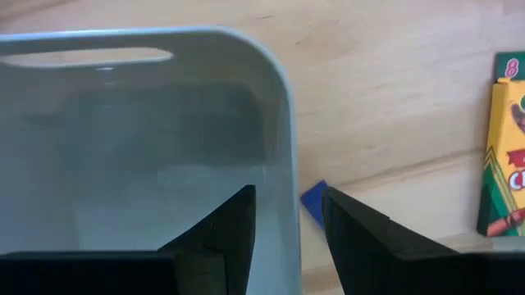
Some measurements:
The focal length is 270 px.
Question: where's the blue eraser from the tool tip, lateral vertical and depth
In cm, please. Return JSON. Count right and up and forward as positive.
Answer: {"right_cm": 1.9, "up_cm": -3.1, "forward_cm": 5.1}

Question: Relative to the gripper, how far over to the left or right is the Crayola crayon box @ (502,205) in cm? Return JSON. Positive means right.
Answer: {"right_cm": 14.0}

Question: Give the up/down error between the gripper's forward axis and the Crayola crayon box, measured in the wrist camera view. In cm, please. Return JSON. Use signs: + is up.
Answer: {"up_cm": -3.4}

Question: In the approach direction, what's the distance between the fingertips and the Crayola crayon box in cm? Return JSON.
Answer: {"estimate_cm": 4.8}

